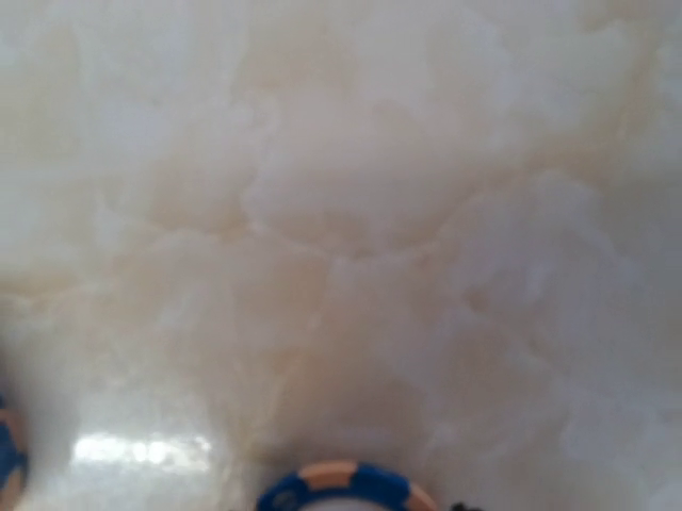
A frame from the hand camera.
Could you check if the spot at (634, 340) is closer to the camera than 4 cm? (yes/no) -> No
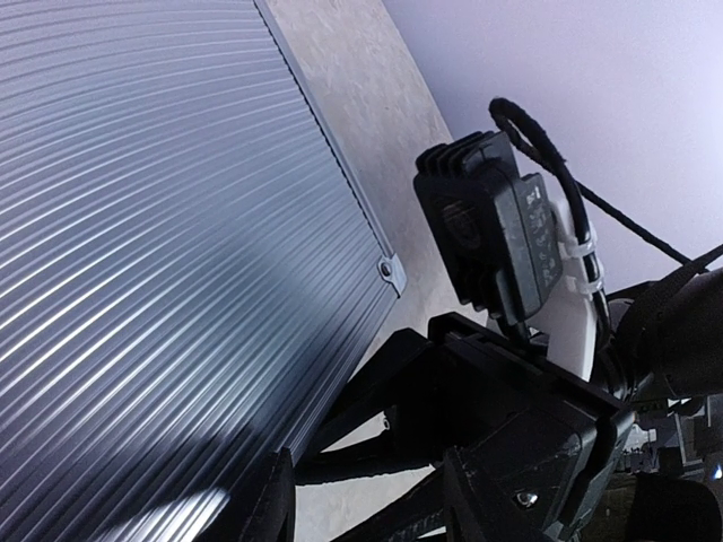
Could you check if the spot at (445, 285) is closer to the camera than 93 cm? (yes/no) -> Yes
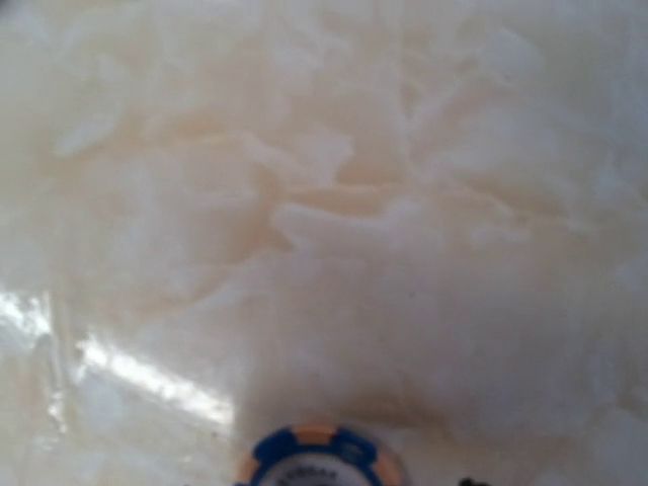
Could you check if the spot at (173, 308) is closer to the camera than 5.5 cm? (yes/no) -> No
